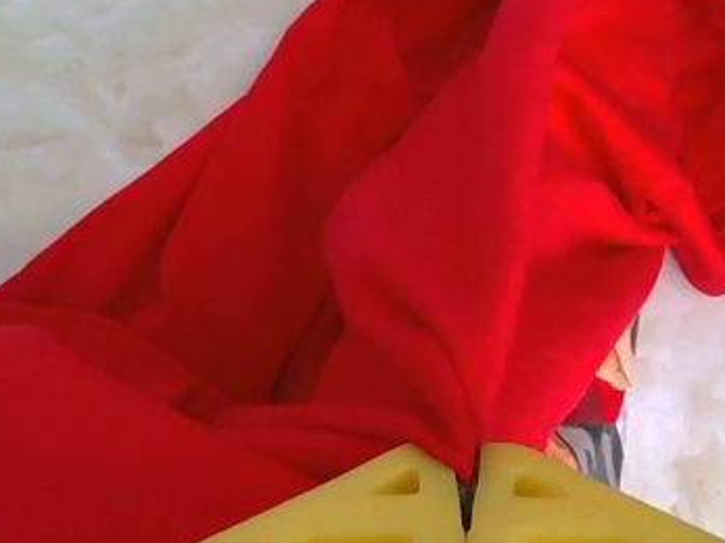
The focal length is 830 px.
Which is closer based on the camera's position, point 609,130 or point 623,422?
point 609,130

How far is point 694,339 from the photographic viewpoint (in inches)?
13.90

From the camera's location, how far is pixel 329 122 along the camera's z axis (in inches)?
10.91

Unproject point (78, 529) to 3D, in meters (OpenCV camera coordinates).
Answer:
(-0.055, 0.050, 0.175)

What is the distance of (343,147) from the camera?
0.28 meters

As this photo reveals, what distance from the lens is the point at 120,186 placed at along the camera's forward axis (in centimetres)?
27.9

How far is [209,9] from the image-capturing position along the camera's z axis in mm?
296

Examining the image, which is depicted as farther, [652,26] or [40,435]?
[652,26]

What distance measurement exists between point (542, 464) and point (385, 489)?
1.6cm

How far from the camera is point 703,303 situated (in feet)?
1.17

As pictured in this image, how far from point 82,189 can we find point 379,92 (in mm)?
102

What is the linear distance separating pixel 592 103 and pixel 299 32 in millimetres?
103

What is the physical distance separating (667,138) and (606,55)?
1.71 inches

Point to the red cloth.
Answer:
(431, 266)

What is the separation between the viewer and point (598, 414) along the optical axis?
0.29 metres

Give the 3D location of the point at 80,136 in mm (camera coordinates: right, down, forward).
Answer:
(-91, -44, 276)

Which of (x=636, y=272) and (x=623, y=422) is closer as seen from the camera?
(x=636, y=272)

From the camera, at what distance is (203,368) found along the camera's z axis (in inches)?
10.13
